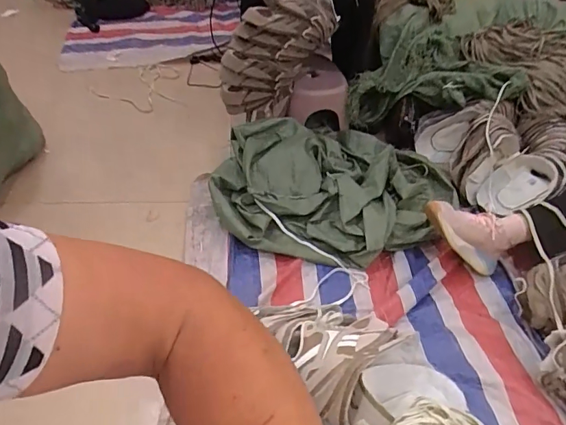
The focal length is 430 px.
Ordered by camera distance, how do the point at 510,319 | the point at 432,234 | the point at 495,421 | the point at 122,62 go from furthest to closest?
the point at 122,62 > the point at 432,234 > the point at 510,319 > the point at 495,421

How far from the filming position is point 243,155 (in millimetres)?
1226

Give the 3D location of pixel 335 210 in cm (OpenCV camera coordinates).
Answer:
(13.6, -0.4, 113.0)

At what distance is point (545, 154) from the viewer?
4.068 ft

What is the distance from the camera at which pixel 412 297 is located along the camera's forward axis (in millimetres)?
999

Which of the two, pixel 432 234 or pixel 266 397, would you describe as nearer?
pixel 266 397

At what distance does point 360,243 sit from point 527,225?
0.396 metres

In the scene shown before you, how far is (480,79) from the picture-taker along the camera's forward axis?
1.401 meters

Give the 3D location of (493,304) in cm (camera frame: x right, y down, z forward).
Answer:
(48.7, 21.4, 100.7)

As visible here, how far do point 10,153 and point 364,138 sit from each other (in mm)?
990

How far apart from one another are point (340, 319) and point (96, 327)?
0.621 meters

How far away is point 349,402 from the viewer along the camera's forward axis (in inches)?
28.60

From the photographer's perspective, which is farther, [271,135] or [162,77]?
[162,77]

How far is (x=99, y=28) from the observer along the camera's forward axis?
74.39 inches

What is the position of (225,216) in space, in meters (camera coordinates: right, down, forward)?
(-0.149, 0.011, 1.115)

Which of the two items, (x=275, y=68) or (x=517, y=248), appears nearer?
(x=517, y=248)

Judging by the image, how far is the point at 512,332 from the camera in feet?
3.172

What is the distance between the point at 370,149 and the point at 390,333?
27.23 inches

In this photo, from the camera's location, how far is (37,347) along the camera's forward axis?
0.621 ft

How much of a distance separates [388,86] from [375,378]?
38.53 inches

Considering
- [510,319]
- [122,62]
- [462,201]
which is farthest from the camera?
[122,62]

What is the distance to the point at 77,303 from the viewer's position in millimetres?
227

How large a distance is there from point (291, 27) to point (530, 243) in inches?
32.06
